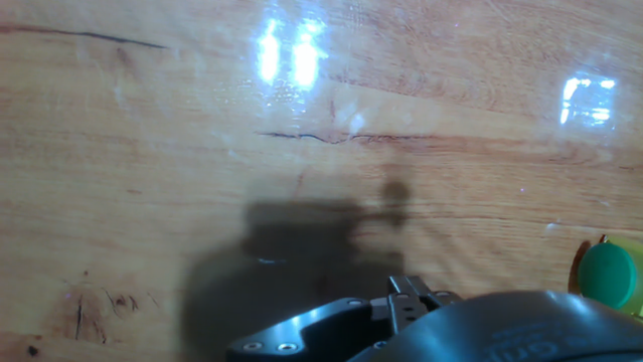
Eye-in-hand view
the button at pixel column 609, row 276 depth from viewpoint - 41.0cm
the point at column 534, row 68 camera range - 42.3cm
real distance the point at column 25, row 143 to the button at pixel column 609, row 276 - 52.6cm
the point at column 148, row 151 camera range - 40.2cm
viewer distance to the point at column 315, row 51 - 40.3cm
